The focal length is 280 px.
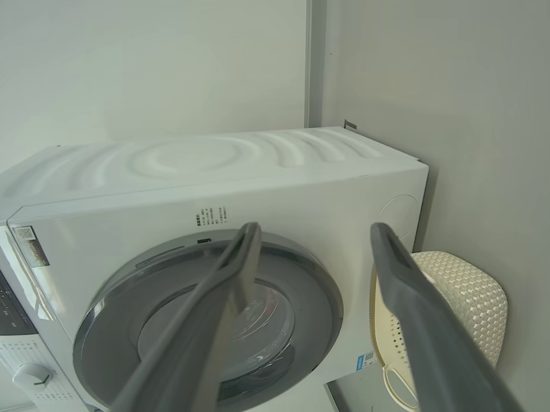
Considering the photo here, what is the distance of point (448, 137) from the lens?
0.480 metres

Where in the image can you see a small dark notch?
(204, 241)

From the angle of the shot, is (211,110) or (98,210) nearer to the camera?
(98,210)

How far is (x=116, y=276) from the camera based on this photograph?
43.5 cm

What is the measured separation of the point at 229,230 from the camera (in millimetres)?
444

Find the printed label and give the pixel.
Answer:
[211,216]

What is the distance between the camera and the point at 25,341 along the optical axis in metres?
0.439

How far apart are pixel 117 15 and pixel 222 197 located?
65.3 centimetres

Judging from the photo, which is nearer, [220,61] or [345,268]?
[345,268]

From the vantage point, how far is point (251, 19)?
0.798 m

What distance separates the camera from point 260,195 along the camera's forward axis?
1.404ft

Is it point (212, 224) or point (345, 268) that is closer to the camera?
point (212, 224)

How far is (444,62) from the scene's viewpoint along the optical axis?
46.4 centimetres

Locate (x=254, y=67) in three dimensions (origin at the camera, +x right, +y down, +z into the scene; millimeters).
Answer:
(-63, -420, 861)

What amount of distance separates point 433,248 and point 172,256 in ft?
1.606

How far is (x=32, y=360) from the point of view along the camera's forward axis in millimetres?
456

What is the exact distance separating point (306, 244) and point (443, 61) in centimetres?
40.7

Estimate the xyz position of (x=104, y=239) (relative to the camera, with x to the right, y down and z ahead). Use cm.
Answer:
(-23.3, 4.6, 41.0)

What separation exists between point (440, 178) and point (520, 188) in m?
0.158
